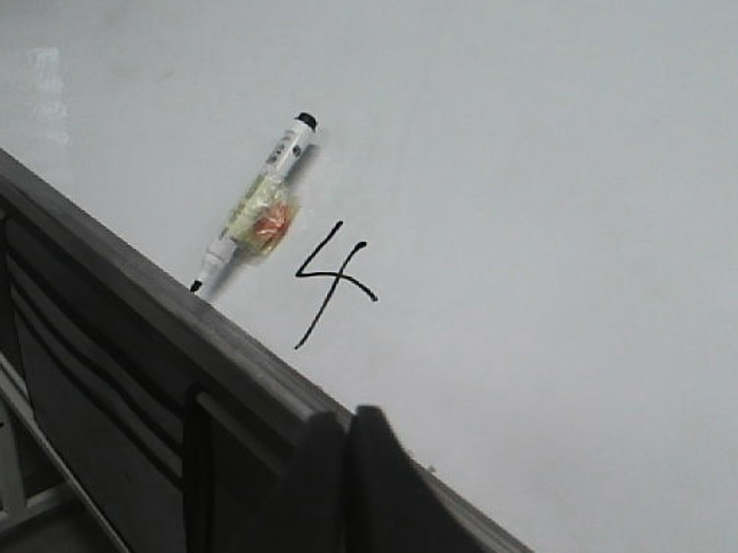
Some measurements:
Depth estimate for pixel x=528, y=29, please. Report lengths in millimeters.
418 mm
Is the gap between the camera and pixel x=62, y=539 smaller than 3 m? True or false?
True
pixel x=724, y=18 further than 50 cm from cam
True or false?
False
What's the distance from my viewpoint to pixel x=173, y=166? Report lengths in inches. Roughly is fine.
20 in
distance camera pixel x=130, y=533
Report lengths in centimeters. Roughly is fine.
77 cm
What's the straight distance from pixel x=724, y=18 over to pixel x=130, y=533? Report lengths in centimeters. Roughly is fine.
72 cm
